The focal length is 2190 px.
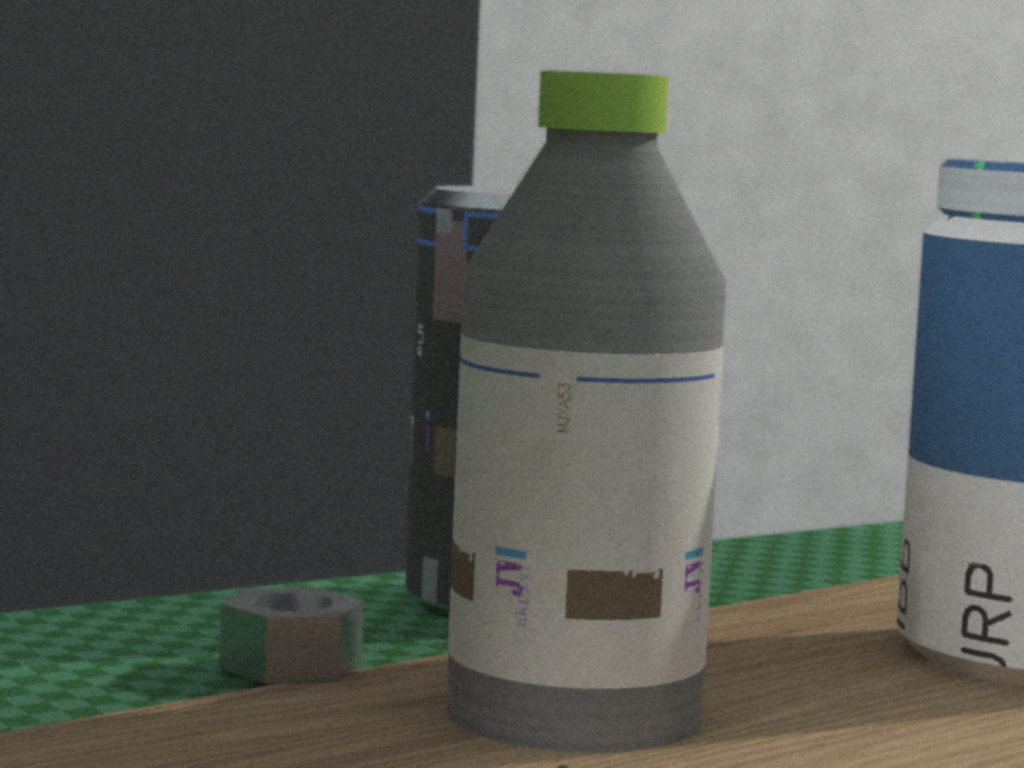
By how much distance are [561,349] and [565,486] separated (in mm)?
31

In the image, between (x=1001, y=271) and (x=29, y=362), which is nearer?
(x=1001, y=271)

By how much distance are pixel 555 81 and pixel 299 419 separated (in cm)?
55.0

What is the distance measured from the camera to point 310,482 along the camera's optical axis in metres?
1.040

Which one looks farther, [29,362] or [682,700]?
[29,362]

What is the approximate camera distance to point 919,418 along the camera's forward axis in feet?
1.939

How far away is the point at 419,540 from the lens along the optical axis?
2.069 ft

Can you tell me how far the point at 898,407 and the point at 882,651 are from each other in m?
2.781

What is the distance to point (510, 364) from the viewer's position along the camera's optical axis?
0.493 metres

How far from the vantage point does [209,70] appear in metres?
0.982

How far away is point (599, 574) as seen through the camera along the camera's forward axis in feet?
1.617

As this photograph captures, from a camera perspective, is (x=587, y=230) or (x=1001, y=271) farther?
(x=1001, y=271)

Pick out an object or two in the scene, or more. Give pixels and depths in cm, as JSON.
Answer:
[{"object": "nut", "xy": [291, 635], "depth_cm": 54.4}]

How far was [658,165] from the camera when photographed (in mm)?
503

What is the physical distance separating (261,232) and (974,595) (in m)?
0.510

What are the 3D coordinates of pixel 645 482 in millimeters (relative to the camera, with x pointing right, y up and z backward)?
(30, -22, -493)

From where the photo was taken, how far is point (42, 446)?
3.145ft

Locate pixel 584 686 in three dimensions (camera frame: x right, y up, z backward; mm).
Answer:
(16, -68, -496)
